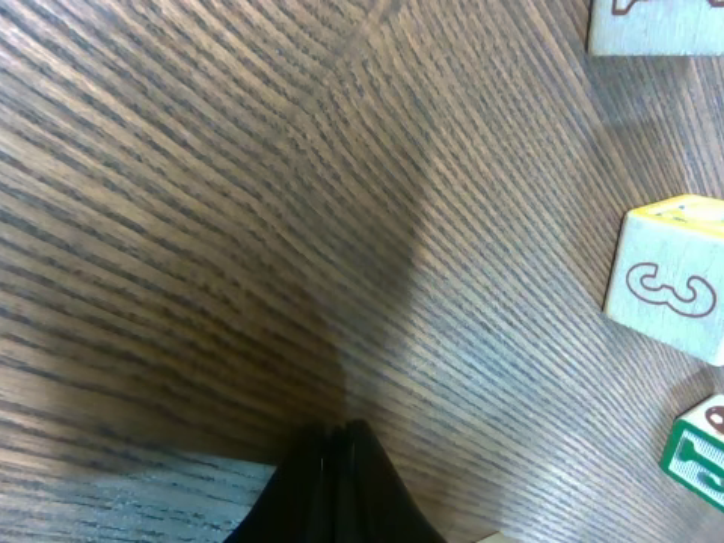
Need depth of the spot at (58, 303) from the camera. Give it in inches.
approx. 2.4in
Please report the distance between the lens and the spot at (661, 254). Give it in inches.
approx. 4.7in
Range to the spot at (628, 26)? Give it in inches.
approx. 3.5in
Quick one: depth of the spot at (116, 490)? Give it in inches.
approx. 3.0in
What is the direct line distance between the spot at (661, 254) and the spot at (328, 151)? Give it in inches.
approx. 3.6in
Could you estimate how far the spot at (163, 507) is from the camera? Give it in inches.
approx. 3.3in
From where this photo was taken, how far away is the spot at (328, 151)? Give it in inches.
approx. 3.0in
